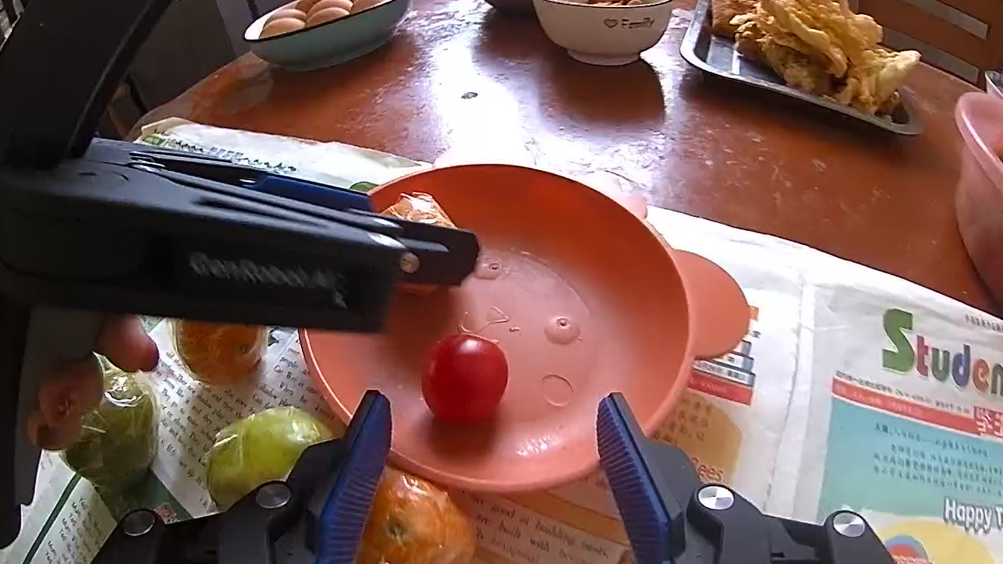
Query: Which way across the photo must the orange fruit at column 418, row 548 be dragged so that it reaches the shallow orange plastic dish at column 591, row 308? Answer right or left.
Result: right
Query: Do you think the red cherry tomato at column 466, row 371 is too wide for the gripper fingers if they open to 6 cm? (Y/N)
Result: N
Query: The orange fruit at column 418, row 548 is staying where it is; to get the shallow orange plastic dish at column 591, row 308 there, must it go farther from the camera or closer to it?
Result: closer
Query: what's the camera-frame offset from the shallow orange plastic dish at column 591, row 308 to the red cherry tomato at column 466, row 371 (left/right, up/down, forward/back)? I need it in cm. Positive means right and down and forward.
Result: (-4.7, +1.8, -3.7)
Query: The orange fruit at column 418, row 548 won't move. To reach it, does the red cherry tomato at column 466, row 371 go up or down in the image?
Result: down
